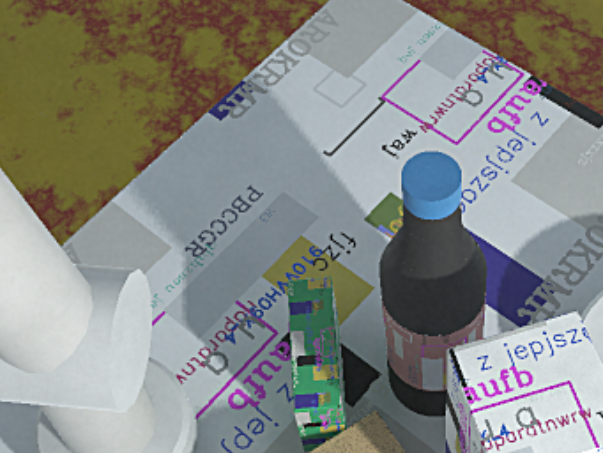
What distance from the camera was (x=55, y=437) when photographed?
751 mm

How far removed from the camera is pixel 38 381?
618 millimetres

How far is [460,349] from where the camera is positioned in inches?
23.07

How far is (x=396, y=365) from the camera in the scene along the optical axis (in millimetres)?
732

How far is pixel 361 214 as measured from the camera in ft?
2.81

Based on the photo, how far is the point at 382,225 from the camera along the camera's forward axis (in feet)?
2.79

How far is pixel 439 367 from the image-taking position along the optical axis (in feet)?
2.32

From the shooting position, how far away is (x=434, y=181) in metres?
0.59

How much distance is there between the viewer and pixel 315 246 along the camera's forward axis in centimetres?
84.5
